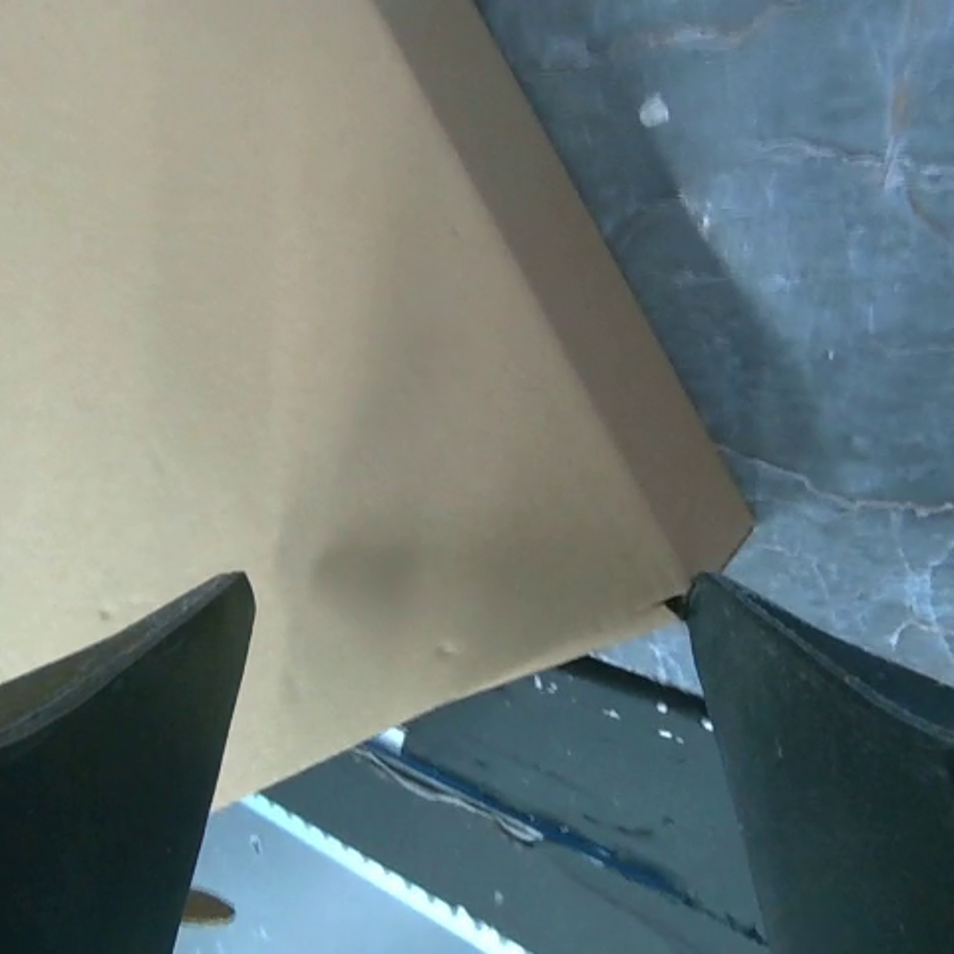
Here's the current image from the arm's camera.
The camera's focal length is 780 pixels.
[request] On which side, left or right, of the fingers is the box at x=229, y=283?
[reply] left
[request] Determine if the end effector, advanced 8cm along its pointing direction, would still be short of the box.
[reply] no
